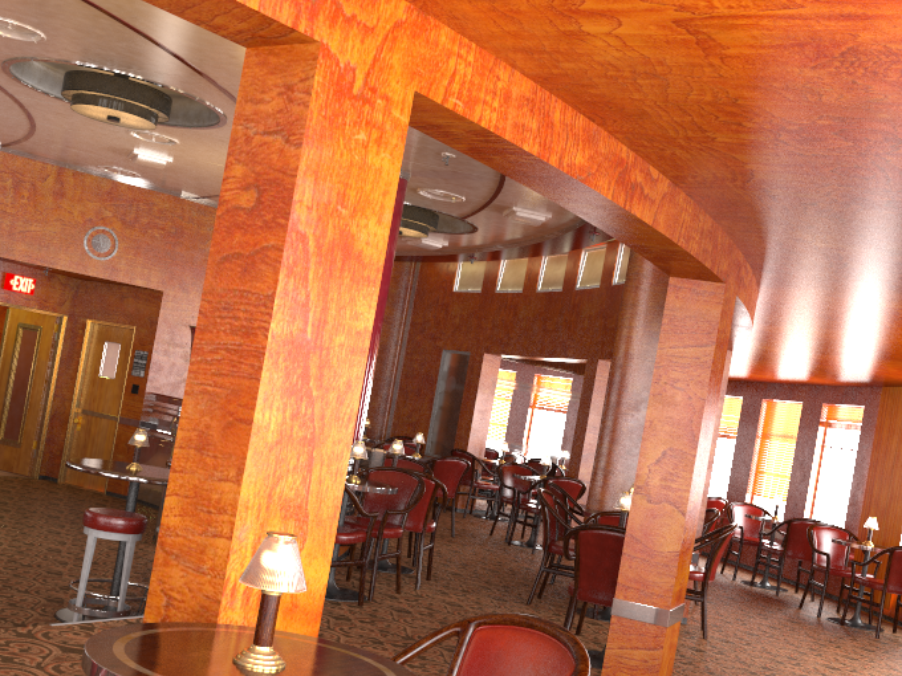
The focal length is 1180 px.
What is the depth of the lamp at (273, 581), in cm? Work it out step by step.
Endpoints: (276, 532), (266, 675)
True size ≈ 27.5 cm
Apparent size = sqrt((276 - 266)^2 + (675 - 532)^2) = 143 px
Depth = focal length * true size / apparent size = 1180 * 27.5 / 143 = 226.9 cm
